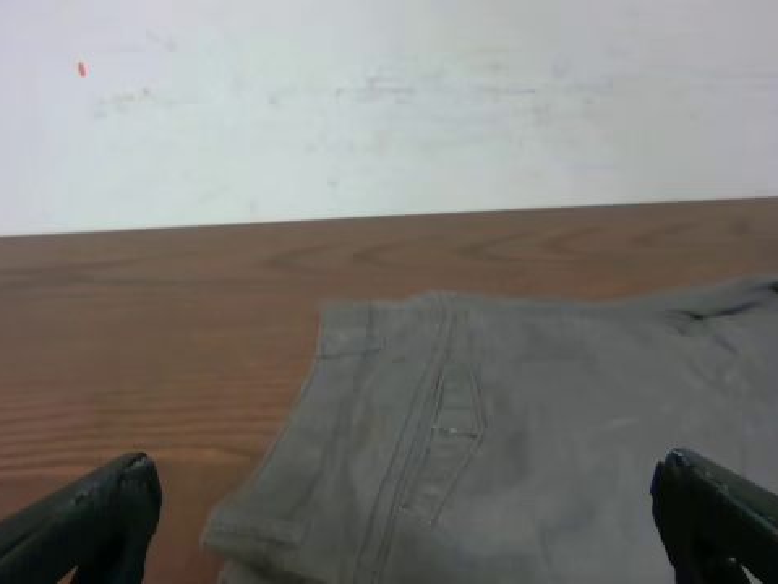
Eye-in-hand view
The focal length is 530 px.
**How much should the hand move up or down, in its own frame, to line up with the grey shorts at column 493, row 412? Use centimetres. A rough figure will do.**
Shift 15 centimetres down.

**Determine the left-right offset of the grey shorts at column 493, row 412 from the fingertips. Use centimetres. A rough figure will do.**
Close to 6 centimetres to the right.

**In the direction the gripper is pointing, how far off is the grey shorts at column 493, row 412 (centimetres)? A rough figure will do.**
I'd say 21 centimetres.

